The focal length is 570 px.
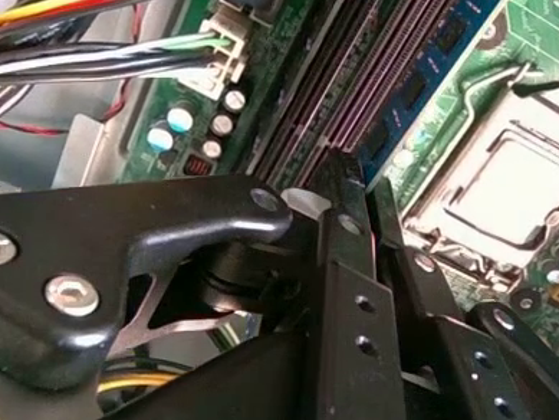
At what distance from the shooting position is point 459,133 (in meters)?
0.178

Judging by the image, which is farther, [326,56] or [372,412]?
[326,56]

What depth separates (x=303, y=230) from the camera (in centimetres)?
12.5

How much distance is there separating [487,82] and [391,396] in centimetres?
12.3

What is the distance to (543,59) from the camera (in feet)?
0.548

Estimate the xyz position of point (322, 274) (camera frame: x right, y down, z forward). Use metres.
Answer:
(0.008, 0.011, 0.101)

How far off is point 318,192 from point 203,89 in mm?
42

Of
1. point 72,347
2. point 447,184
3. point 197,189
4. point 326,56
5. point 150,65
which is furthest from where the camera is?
point 447,184

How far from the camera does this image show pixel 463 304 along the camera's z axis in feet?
0.708

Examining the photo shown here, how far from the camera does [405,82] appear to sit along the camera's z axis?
0.165 meters

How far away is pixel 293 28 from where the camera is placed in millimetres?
164

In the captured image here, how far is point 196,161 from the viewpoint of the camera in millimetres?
185

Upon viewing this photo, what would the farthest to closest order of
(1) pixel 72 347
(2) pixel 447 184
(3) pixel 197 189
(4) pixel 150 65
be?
(2) pixel 447 184 → (4) pixel 150 65 → (3) pixel 197 189 → (1) pixel 72 347

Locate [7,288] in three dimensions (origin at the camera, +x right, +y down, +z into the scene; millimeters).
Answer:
(-33, 10, 71)

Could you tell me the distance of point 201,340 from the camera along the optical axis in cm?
23.9

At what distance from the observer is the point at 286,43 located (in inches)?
6.51

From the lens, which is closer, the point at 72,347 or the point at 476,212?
the point at 72,347

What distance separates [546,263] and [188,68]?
0.142 metres

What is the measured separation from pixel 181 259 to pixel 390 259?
0.169ft

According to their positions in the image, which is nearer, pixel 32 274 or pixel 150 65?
pixel 32 274

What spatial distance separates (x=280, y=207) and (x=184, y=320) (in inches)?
1.18

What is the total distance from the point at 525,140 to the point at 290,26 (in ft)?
0.265

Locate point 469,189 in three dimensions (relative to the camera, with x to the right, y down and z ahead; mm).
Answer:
(62, -7, 185)
